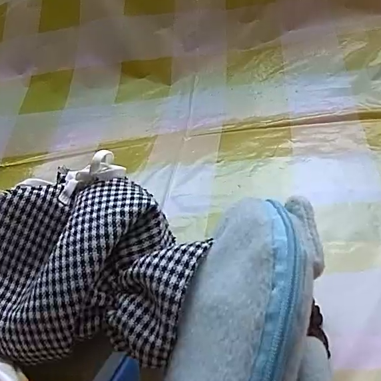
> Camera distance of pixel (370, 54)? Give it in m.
0.345 metres
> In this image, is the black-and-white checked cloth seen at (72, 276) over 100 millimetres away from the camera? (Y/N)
Y
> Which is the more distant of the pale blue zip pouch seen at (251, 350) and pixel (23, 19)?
pixel (23, 19)
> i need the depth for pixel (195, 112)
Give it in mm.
365 millimetres
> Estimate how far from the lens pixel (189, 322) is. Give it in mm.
140 millimetres
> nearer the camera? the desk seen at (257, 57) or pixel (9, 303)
pixel (9, 303)
